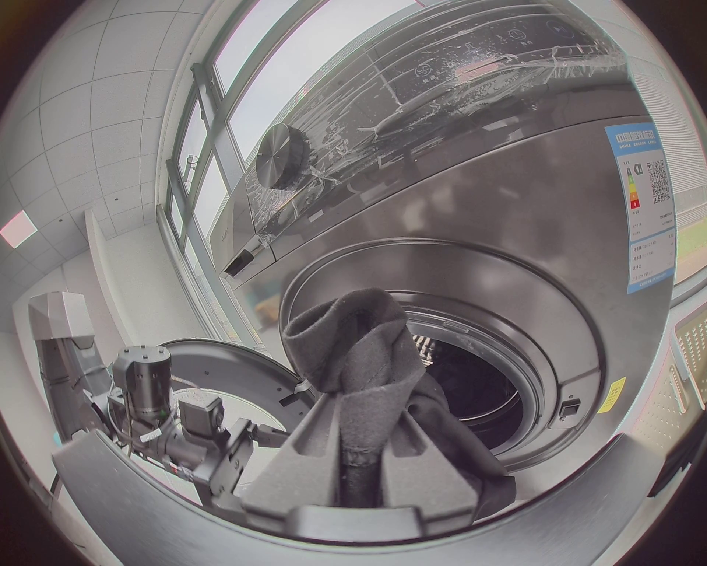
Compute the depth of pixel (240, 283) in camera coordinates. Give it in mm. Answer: That's 302 mm.
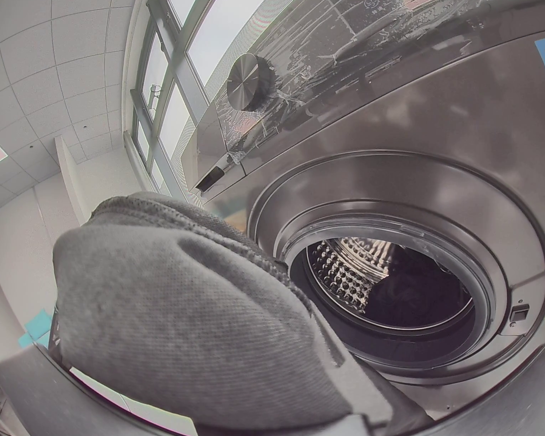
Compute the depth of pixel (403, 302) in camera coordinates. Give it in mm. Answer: That's 339 mm.
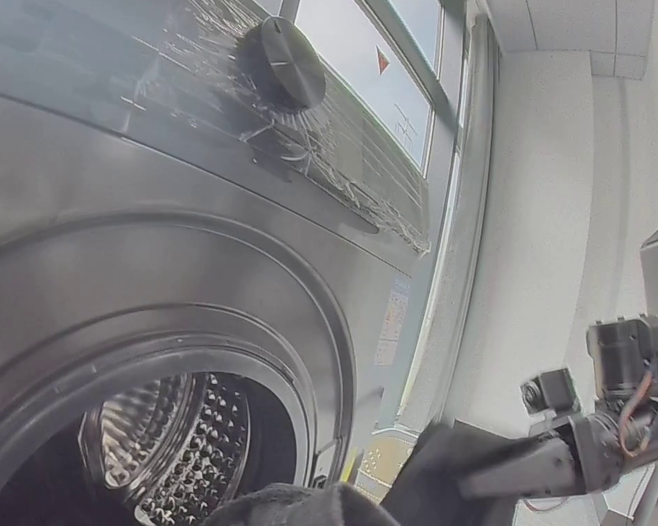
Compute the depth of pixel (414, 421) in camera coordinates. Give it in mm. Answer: That's 2091 mm.
